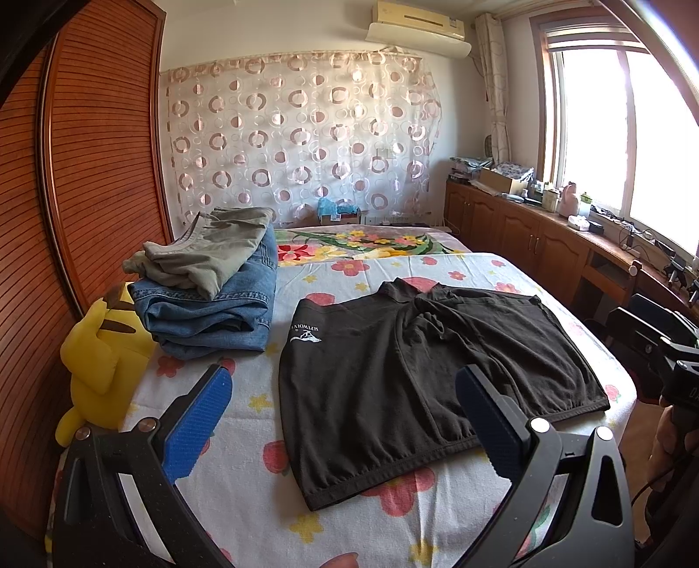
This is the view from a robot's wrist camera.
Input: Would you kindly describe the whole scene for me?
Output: A bed with a floral sheet fills the middle of a bright room, with a dark top laid flat on it and a pile of folded clothes next to a yellow plush toy on the left. Wooden slatted doors stand on the left, and a long wooden cabinet with assorted items on top runs beneath a window on the right. A patterned curtain hangs on the back wall, and two dark gripper fingers with blue pads reach in from the bottom.
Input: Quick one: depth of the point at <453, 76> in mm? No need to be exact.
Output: 1547 millimeters.
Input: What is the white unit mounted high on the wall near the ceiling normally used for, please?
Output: It looks like an air conditioner, which is normally used to cool or heat a room.
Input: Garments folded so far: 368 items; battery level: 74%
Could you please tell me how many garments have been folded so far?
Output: So far, 368 items have been folded.
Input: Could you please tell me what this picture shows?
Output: It shows a bedroom seen from a gripper's camera, with a dark garment spread out on a flower-patterned bed and folded clothes stacked beside it.
